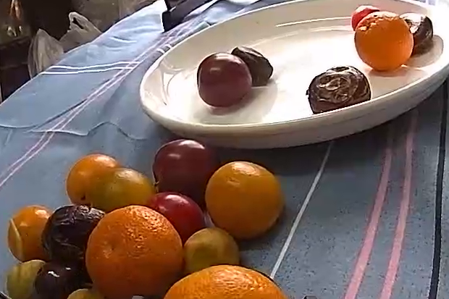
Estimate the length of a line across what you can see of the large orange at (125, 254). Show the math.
Physical size: about 4.3 cm
Endpoints: (86, 264), (181, 241)
Apparent size = sqrt((181 - 86)^2 + (264 - 241)^2) = 98 px
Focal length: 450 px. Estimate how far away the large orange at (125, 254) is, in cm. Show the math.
Depth = focal length * physical size / apparent size = 450 * 4.3 / 98 = 19.7 cm
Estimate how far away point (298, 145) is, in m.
0.28
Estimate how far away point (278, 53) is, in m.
0.40
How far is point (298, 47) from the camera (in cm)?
39.3
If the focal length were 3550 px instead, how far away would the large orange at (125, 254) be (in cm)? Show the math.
Depth = focal length * physical size / apparent size = 3550 * 4.3 / 98 = 155.8 cm
